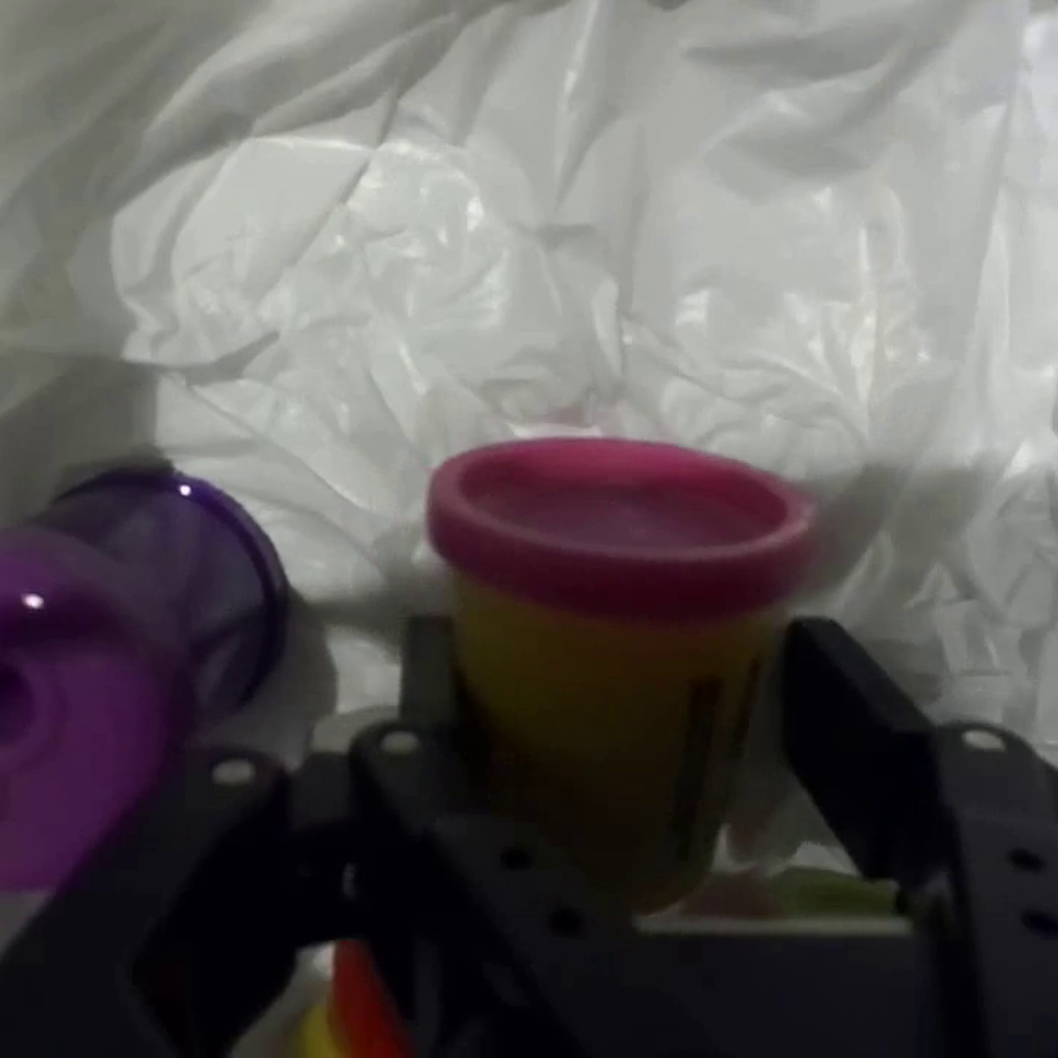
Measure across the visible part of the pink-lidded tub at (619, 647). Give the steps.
True size ≈ 4.2 cm
Edges: (452, 611), (752, 707)
Size in the image = sqrt((752 - 452)^2 + (707 - 611)^2) = 315 px
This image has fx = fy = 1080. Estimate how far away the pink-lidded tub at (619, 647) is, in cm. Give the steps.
Distance = focal length * true size / size in the image = 1080 * 4.2 / 315 = 14.4 cm
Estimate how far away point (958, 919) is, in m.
0.089
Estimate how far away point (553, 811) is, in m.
0.145
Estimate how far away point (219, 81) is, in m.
0.153
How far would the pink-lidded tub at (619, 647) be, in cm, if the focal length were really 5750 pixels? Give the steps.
Distance = focal length * true size / size in the image = 5750 * 4.2 / 315 = 76.7 cm
